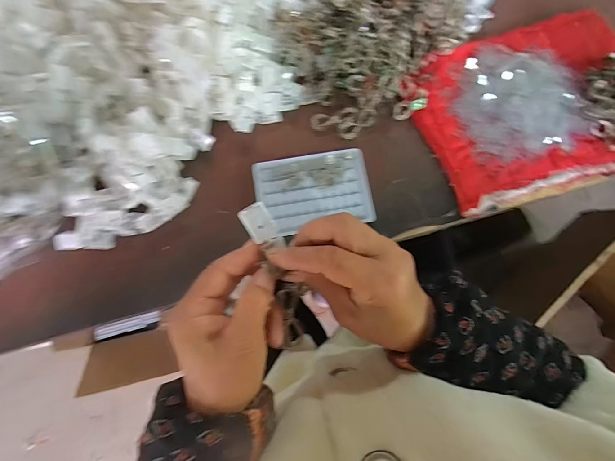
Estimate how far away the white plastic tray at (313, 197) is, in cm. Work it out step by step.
Opposite edges: (256, 200), (369, 181)
Physical size ≈ 13.7 cm
Apparent size = √((369 − 256)² + (200 − 181)²) = 115 px
Focal length ≈ 320 px
Distance from the camera = focal length × physical size / apparent size = 320 × 13.7 / 115 = 38.1 cm
